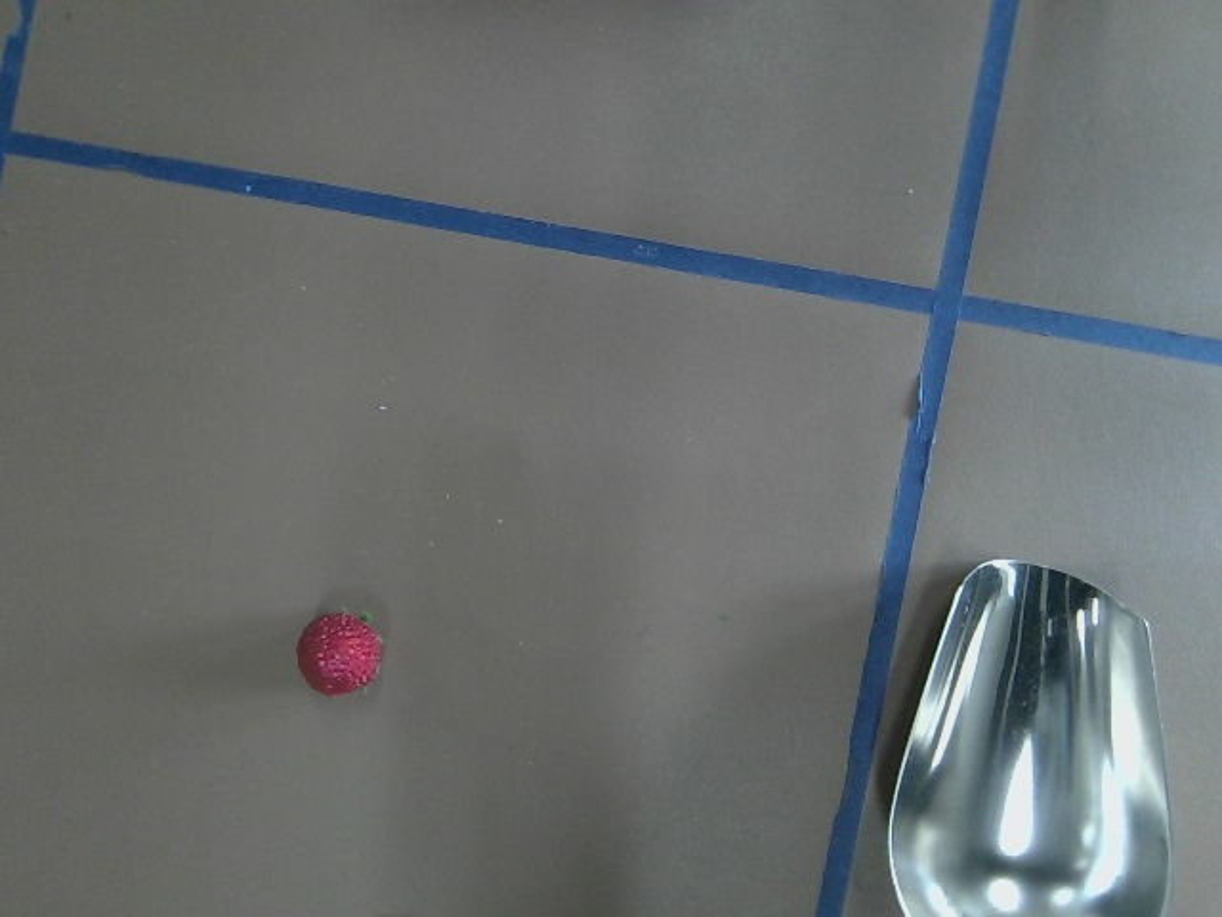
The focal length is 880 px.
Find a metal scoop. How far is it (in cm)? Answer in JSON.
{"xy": [1032, 747], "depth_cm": 33.0}
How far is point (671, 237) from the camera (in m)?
0.354
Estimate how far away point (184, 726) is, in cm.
36.3
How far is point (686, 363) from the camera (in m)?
0.353
